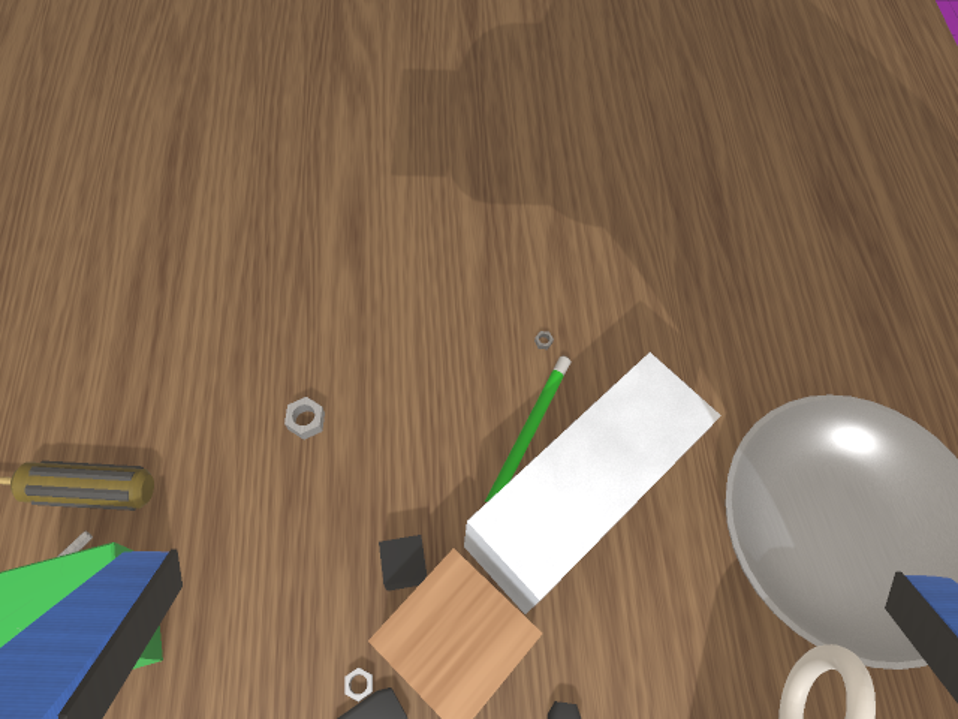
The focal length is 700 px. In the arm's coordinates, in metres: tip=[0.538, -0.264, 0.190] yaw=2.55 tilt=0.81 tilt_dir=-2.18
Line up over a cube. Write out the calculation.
Cube: at (455, 638)
Spot straight below the gripper: (478, 649)
Gap right in the image ≈ -0.009 m
Gap up in the image ≈ 0.003 m
Image right, in the arm's axes = (cos(yaw), sin(yaw)) = (cos(2.55), sin(2.55)) = (-0.830, 0.558)
Image up, in the arm's axes = (-sin(yaw), cos(yaw)) = (-0.558, -0.830)
Move = gap right · image right + gap up · image up = -0.009 · (-0.830, 0.558) + 0.003 · (-0.558, -0.830) = (0.006, -0.008) m
New position = tip + move = (0.538, -0.264) + (0.006, -0.008) = (0.544, -0.272) m
Distance to move = √(0.006² + (-0.008)²) = 0.010 m
Lined up before moving (within 0.02 m)? 0.010 < 0.02, so yes
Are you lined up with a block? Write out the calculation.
Block: at (403, 562)
Spot straight below the gripper: (478, 649)
Gap right in the image ≈ -0.038 m
Gap up in the image ≈ 0.040 m
Image right, in the arm's axes = (cos(yaw), sin(yaw)) = (cos(2.55), sin(2.55)) = (-0.830, 0.558)
Image up, in the arm's axes = (-sin(yaw), cos(yaw)) = (-0.558, -0.830)
Move = gap right · image right + gap up · image up = -0.038 · (-0.830, 0.558) + 0.040 · (-0.558, -0.830) = (0.009, -0.054) m
New position = tip + move = (0.538, -0.264) + (0.009, -0.054) = (0.547, -0.318) m
Distance to move = √(0.009² + (-0.054)²) = 0.055 m
Lined up (within 0.02 m)? 0.055 ≥ 0.02, so no
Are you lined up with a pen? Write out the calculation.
Pen: at (530, 427)
Spot straight below the gripper: (478, 649)
Gap right in the image ≈ 0.028 m
Gap up in the image ≈ 0.119 m
Image right, in the arm's axes = (cos(yaw), sin(yaw)) = (cos(2.55), sin(2.55)) = (-0.830, 0.558)
Image up, in the arm's axes = (-sin(yaw), cos(yaw)) = (-0.558, -0.830)
Move = gap right · image right + gap up · image up = 0.028 · (-0.830, 0.558) + 0.119 · (-0.558, -0.830) = (-0.090, -0.083) m
New position = tip + move = (0.538, -0.264) + (-0.090, -0.083) = (0.448, -0.347) m
Distance to move = √((-0.090)² + (-0.083)²) = 0.122 m
Lined up (within 0.02 m)? 0.122 ≥ 0.02, so no
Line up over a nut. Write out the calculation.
Nut: at (349, 680)
Spot straight below the gripper: (478, 649)
Gap right in the image ≈ -0.060 m
Gap up in the image ≈ -0.014 m
Image right, in the arm's axes = (cos(yaw), sin(yaw)) = (cos(2.55), sin(2.55)) = (-0.830, 0.558)
Image up, in the arm's axes = (-sin(yaw), cos(yaw)) = (-0.558, -0.830)
Move = gap right · image right + gap up · image up = -0.060 · (-0.830, 0.558) + (-0.014) · (-0.558, -0.830) = (0.058, -0.022) m
New position = tip + move = (0.538, -0.264) + (0.058, -0.022) = (0.596, -0.286) m
Distance to move = √(0.058² + (-0.022)²) = 0.062 m
Lined up before moving (within 0.02 m)? 0.062 ≥ 0.02, so no
